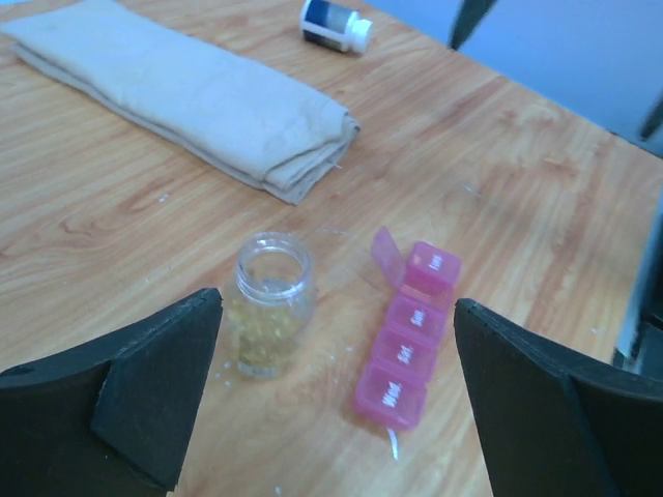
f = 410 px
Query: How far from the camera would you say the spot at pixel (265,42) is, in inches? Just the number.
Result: 20.5
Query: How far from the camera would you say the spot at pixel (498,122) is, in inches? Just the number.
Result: 20.3
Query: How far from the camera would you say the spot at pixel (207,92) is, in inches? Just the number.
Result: 15.1
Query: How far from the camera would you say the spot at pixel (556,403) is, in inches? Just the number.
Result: 3.1
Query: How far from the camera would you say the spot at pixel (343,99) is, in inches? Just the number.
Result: 18.6
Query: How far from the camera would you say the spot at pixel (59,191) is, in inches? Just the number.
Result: 12.1
